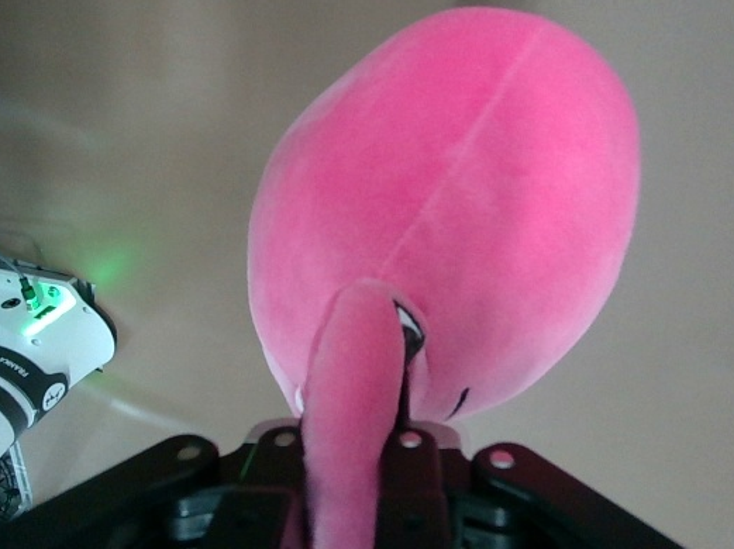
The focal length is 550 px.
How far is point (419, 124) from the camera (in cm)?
17.6
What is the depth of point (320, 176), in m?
0.175
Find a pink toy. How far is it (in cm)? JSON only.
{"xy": [451, 193], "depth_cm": 16.7}
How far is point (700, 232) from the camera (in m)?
0.518
